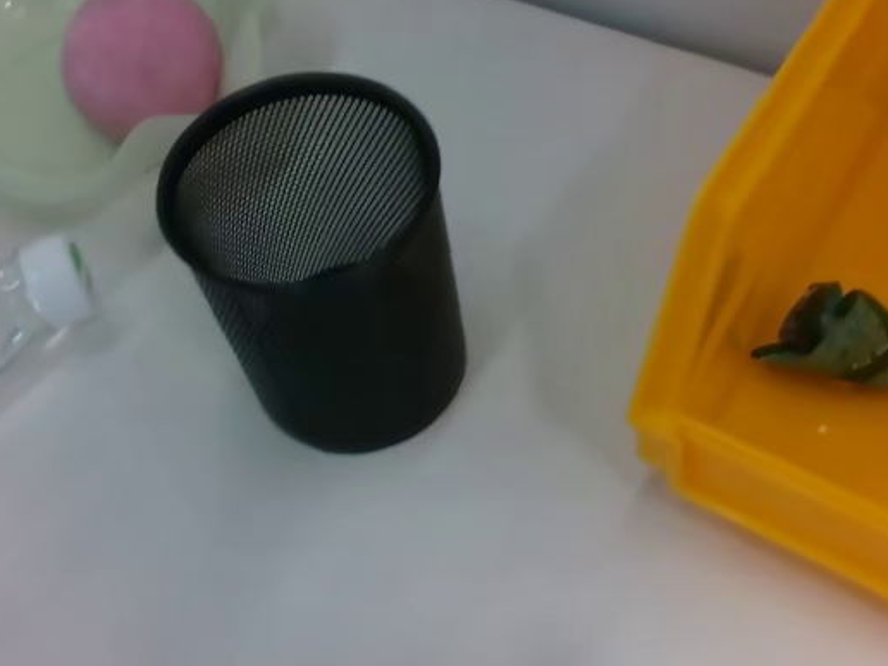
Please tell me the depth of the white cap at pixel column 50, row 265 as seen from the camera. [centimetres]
37.0 cm.
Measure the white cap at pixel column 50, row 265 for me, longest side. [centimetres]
3.2 cm.
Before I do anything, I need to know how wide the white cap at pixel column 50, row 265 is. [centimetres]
2.1 cm.
